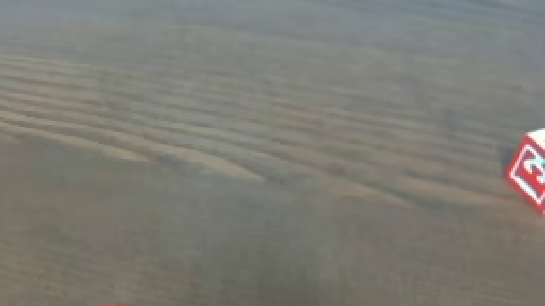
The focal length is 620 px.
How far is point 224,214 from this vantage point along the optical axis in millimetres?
303

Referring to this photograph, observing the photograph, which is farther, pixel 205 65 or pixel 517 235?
pixel 205 65

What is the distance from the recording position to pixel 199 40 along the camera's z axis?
0.416m

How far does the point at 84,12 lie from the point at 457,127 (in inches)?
10.17

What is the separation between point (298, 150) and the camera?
1.130 feet

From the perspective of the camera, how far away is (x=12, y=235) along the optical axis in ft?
0.907

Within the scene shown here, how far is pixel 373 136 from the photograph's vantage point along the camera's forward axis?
0.359 meters

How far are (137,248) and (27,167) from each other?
8.2 centimetres

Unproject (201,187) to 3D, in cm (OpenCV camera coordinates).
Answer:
(-3.7, 1.8, 31.5)

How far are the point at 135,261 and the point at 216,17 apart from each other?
0.221 m

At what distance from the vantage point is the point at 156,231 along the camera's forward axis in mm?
290

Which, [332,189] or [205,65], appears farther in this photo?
[205,65]

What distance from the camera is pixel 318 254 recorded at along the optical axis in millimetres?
292

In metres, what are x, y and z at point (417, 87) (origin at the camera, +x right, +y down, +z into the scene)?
(0.085, -0.039, 0.399)

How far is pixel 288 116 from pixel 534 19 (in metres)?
0.215

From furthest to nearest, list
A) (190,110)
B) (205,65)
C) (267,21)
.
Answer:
1. (267,21)
2. (205,65)
3. (190,110)

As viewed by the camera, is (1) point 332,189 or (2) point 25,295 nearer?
(2) point 25,295

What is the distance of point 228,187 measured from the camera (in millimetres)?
317

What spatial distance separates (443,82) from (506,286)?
154mm

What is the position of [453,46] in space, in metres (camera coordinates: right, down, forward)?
(0.116, -0.069, 0.438)

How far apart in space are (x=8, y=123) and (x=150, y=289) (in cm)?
14.3

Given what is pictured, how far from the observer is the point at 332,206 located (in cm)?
31.5

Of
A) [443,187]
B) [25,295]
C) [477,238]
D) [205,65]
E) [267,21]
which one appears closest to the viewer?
[25,295]
